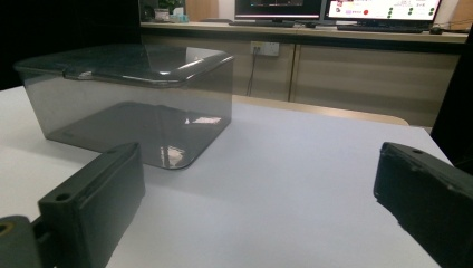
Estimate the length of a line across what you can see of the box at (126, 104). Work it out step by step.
Actual span ≈ 26.0 cm
Endpoints: (30, 100), (231, 110)
Span in pixels = √((231 - 30)² + (110 - 100)²) = 201 px
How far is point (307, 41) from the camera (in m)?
1.11
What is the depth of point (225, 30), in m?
1.42
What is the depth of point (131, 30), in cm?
129.3
